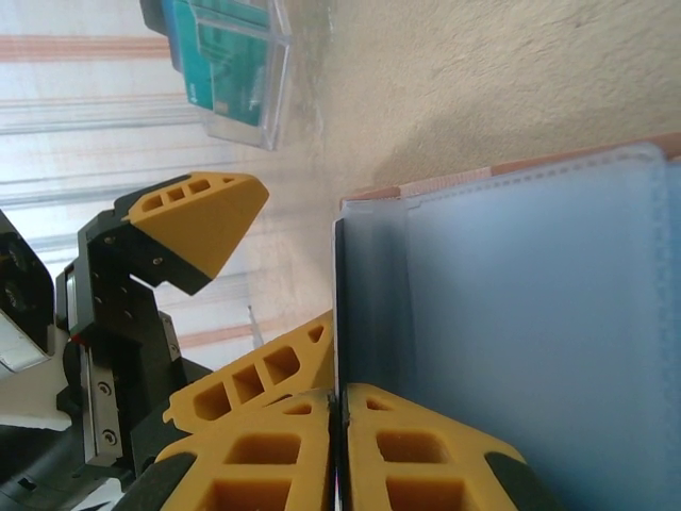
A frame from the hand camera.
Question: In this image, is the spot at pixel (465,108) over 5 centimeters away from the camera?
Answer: yes

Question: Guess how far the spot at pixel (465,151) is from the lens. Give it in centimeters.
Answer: Looks like 9.3 centimeters.

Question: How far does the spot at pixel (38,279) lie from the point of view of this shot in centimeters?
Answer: 14.9 centimeters.

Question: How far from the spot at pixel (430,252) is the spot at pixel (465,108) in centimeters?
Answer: roughly 3.4 centimeters

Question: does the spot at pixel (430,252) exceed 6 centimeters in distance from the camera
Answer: yes

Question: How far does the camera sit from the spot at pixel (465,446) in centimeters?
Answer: 6.5 centimeters.

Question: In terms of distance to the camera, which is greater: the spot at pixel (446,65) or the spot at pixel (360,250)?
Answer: The spot at pixel (360,250) sits farther back.

